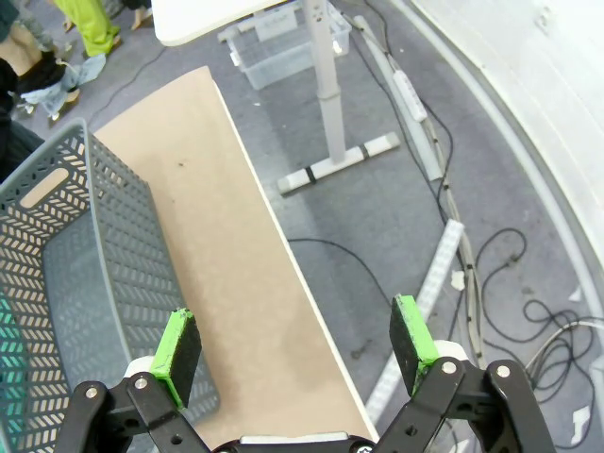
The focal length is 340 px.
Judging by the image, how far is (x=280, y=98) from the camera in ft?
4.797

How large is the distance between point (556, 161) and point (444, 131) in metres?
0.482

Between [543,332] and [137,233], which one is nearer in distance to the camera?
[137,233]

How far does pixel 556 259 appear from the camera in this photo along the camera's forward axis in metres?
1.067

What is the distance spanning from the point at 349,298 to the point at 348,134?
0.654 m

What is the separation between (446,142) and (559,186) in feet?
1.638

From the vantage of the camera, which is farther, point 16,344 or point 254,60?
point 254,60

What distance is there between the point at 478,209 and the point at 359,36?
1.018 metres

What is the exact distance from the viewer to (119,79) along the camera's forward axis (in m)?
1.695

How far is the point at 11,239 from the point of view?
33.5 cm

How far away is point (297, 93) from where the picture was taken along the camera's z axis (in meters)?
1.453

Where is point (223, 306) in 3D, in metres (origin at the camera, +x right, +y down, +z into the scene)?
(-0.075, 0.067, 0.321)

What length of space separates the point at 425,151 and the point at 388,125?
18.6 cm

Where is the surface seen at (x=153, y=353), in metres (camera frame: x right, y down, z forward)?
(-0.108, 0.085, 0.225)

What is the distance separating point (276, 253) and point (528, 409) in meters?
0.273

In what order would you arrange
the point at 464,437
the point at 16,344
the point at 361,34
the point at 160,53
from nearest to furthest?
the point at 16,344, the point at 464,437, the point at 361,34, the point at 160,53

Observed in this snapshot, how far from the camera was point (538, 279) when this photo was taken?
106.7 cm

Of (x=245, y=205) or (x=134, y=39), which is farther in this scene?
(x=134, y=39)

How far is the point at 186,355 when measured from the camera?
0.113 meters

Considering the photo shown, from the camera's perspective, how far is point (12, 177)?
10.72 inches

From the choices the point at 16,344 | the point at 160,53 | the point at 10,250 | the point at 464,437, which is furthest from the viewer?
the point at 160,53

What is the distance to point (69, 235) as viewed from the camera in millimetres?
379

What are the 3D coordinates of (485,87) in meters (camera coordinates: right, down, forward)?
(0.807, -0.654, 1.266)
